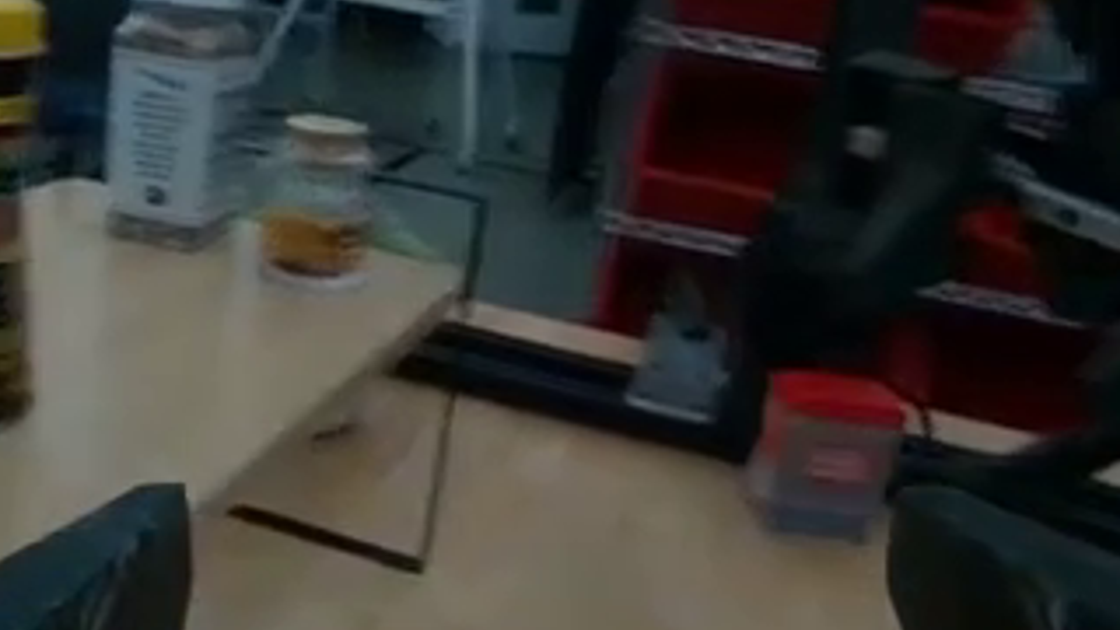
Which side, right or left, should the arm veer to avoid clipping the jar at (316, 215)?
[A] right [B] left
[A]
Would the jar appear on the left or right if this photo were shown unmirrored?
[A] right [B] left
[B]
